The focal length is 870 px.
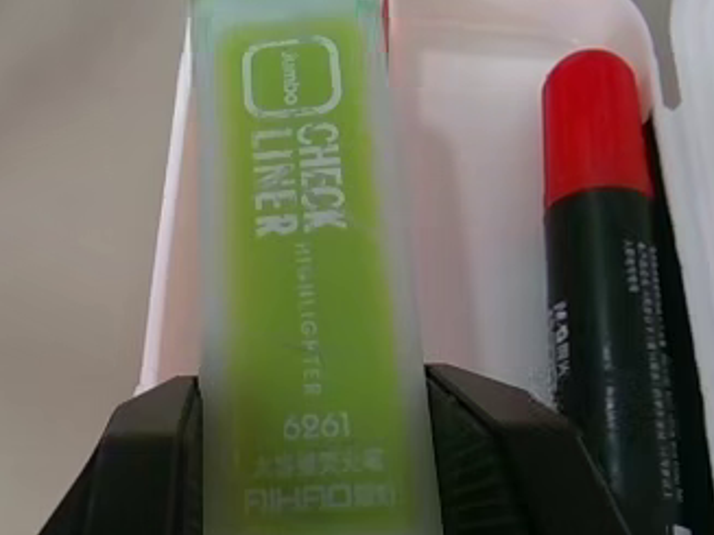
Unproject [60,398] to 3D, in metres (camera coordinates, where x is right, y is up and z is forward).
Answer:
(-0.054, -0.024, 0.151)

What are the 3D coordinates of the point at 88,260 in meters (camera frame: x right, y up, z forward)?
(-0.053, 0.001, 0.164)

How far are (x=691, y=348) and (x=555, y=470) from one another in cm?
9.0

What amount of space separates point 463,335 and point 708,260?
0.04 meters

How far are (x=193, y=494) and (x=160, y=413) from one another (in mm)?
12

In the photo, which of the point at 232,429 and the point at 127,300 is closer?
the point at 232,429

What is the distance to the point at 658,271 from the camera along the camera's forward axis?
15.9 centimetres

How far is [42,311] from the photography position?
0.16m

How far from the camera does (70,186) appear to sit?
17.2cm

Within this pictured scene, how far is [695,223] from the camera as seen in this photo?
16.2 centimetres

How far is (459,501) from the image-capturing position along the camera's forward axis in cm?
8.2

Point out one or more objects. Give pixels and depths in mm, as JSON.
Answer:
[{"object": "green highlighter", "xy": [293, 223], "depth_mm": 100}]

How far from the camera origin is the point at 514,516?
69 mm

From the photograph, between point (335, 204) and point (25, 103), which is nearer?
point (335, 204)

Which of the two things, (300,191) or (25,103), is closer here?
(300,191)

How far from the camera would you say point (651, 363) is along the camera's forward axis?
147 mm

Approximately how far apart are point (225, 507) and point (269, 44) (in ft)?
0.19

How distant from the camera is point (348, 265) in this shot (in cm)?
9.7
